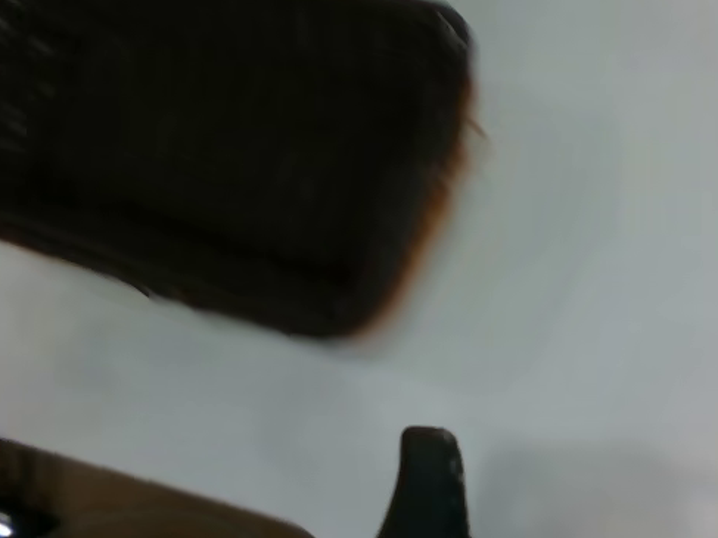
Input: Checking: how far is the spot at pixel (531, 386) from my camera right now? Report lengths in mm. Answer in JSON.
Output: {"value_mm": 580}
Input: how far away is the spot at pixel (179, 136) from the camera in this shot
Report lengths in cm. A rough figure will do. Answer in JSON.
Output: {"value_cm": 60}
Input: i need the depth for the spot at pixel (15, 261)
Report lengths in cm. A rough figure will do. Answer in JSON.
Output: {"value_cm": 63}
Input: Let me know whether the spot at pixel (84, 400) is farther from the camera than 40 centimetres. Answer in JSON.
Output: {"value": true}
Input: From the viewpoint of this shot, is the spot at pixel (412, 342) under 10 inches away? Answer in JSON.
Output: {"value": false}
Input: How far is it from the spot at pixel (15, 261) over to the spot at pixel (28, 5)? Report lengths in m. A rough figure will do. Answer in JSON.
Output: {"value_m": 0.18}
